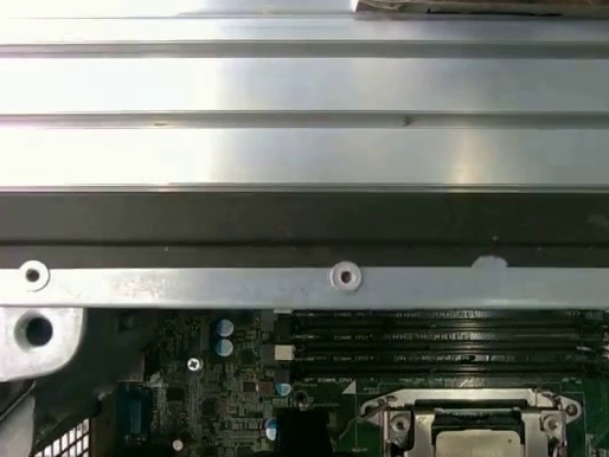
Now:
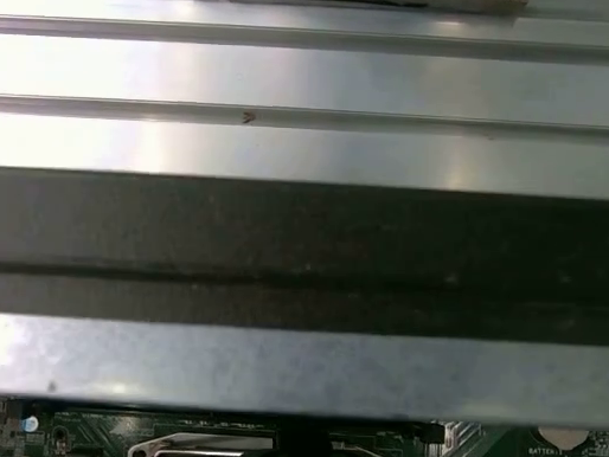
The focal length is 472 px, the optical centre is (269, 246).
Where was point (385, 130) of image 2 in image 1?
[529, 127]
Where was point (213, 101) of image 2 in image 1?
[382, 108]
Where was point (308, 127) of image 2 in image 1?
[463, 127]
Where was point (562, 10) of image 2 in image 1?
out of view
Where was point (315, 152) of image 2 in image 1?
[471, 148]
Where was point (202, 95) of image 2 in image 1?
[371, 103]
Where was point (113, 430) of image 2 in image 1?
[345, 391]
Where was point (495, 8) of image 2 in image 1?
out of view
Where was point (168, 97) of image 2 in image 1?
[343, 106]
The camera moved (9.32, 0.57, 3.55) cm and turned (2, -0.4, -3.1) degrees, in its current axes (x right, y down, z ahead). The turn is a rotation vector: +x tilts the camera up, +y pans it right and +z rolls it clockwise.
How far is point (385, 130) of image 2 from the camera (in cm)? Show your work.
In image 1: (529, 127)
Lens distortion: small
Corrected for the turn = (529, 127) rotated by (-2, 0.4, 3.1) degrees = (537, 158)
Disparity in x = 537 - 385 = 152 px
Pixels from centre = 537 - 269 = 268 px
Depth = (focal length × move right - pixels from centre × move ahead) / disparity = (472 × 9.32 - 268 × 3.55) / 152 = (4399.04 - 951.4) / 152 = 3447.64 / 152 = 22.7 cm
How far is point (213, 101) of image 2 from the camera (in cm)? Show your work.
In image 1: (382, 108)
Lens distortion: small
Corrected for the turn = (382, 108) rotated by (-2, 0.4, 3.1) degrees = (391, 132)
Disparity in x = 391 - 213 = 178 px
Pixels from centre = 391 - 269 = 122 px
Depth = (focal length × move right - pixels from centre × move ahead) / disparity = (472 × 9.32 - 122 × 3.55) / 178 = (4399.04 - 433.1) / 178 = 3965.94 / 178 = 22.3 cm
